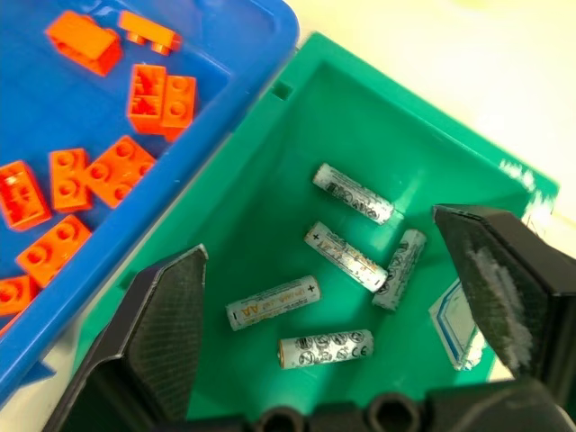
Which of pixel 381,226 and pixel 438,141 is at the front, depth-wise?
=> pixel 438,141
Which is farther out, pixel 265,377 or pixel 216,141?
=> pixel 265,377
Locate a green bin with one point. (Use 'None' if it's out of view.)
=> 271,226
